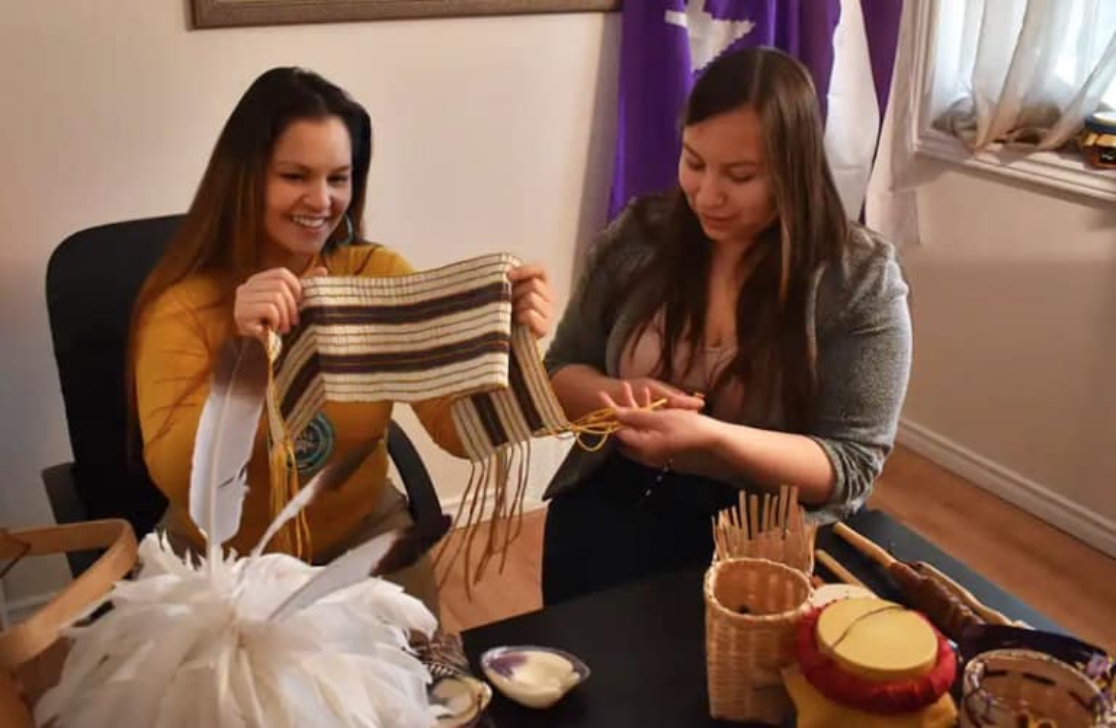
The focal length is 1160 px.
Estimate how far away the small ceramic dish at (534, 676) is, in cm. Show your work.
Opposite edges: (482, 671), (590, 671)
Actual size ~ 10.1 cm
Size in pixels = 590 - 482 = 108 px
Depth = focal length * actual size / size in pixels = 1160 * 10.1 / 108 = 108.5 cm
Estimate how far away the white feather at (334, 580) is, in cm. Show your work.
Opposite edges: (271, 614), (396, 541)
Actual size ~ 10.3 cm
Size in pixels = sqrt((396 - 271)**2 + (614 - 541)**2) = 145 px
Depth = focal length * actual size / size in pixels = 1160 * 10.3 / 145 = 82.4 cm
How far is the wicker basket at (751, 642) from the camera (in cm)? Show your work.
Opposite edges: (761, 558), (746, 722)
Actual size ~ 14.9 cm
Size in pixels = sqrt((761 - 746)**2 + (722 - 558)**2) = 165 px
Depth = focal length * actual size / size in pixels = 1160 * 14.9 / 165 = 104.8 cm
